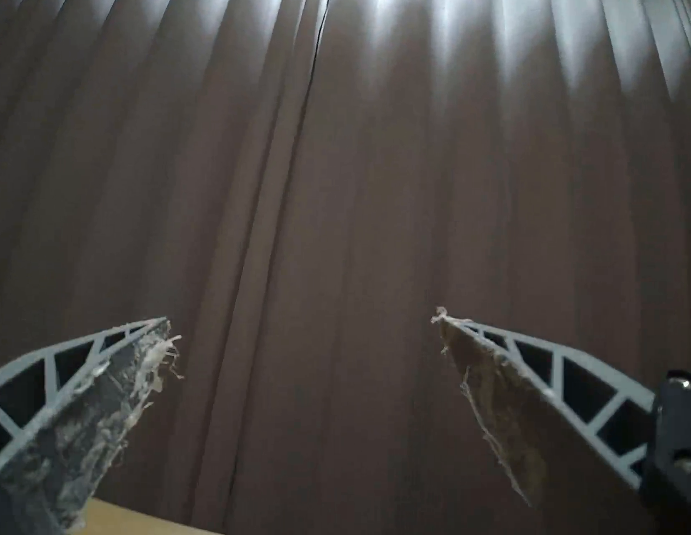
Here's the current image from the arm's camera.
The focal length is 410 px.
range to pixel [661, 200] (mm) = 1171
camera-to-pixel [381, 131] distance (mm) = 1197
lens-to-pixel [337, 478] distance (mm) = 1015
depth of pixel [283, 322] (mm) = 1054
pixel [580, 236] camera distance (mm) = 1150
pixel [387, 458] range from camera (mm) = 1032
